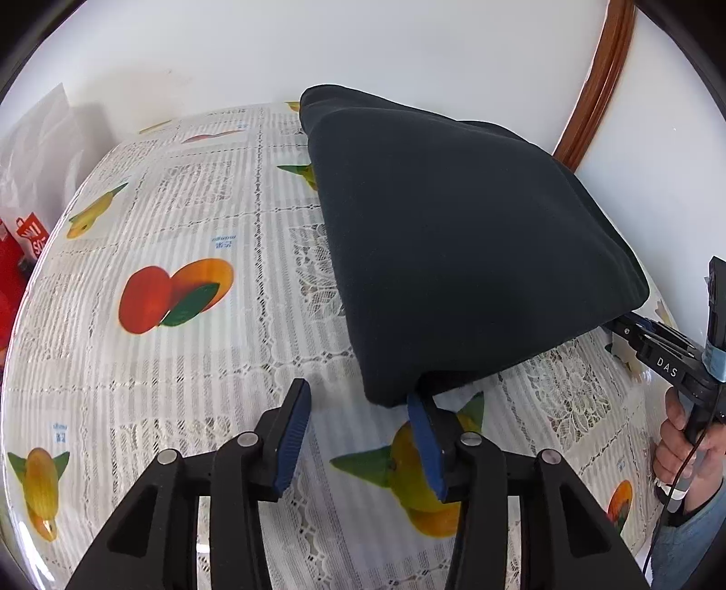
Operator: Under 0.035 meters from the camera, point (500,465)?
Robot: no
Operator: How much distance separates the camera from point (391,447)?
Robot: 113 millimeters
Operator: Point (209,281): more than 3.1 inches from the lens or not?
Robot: yes
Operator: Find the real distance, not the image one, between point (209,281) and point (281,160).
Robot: 153 millimeters
